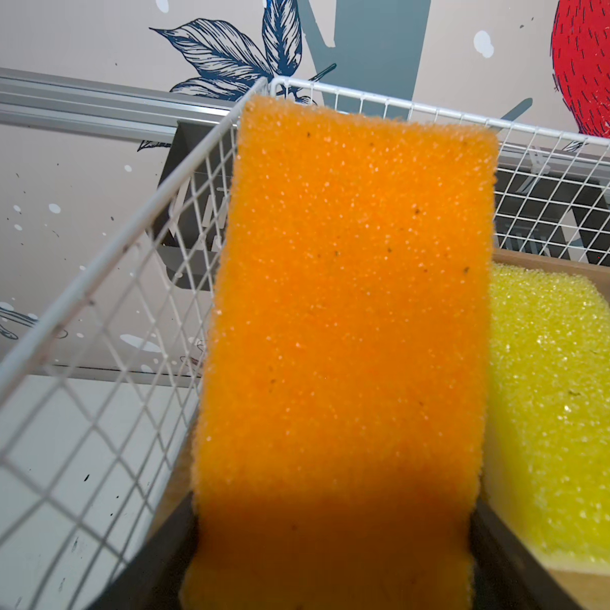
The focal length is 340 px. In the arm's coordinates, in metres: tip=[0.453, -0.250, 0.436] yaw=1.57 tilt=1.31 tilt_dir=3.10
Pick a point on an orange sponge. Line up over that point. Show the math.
Orange sponge: pixel (345, 316)
Going straight down, the gripper lands at: (326, 495)
Gap right in the picture: about -0.002 m
Gap up in the picture: about 0.020 m
Picture right, in the arm's axes = (cos(yaw), sin(yaw)) = (cos(1.57), sin(1.57)) = (0.001, 1.000)
Picture up, in the arm's axes = (-sin(yaw), cos(yaw)) = (-1.000, 0.001)
Move = gap right * picture right + gap up * picture up = -0.002 * (0.001, 1.000) + 0.020 * (-1.000, 0.001) = (-0.020, -0.002) m
Target = tip + move = (0.453, -0.250) + (-0.020, -0.002) = (0.433, -0.252) m
Length of the move = sqrt((-0.020)^2 + (-0.002)^2) = 0.02010 m
Lined up already (within 0.02 m)? 0.02010 >= 0.02, so no
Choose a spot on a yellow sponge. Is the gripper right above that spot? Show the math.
Yellow sponge: pixel (609, 422)
Going straight down, the gripper lands at: (326, 495)
Gap right in the picture: about 0.092 m
Gap up in the picture: about 0.020 m
Picture right, in the arm's axes = (cos(yaw), sin(yaw)) = (cos(1.57), sin(1.57)) = (0.001, 1.000)
Picture up, in the arm's axes = (-sin(yaw), cos(yaw)) = (-1.000, 0.001)
Move = gap right * picture right + gap up * picture up = 0.092 * (0.001, 1.000) + 0.020 * (-1.000, 0.001) = (-0.020, 0.092) m
Target = tip + move = (0.453, -0.250) + (-0.020, 0.092) = (0.433, -0.158) m
Length of the move = sqrt((-0.020)^2 + 0.092^2) = 0.094 m
Lined up (within 0.02 m)? 0.094 >= 0.02, so no
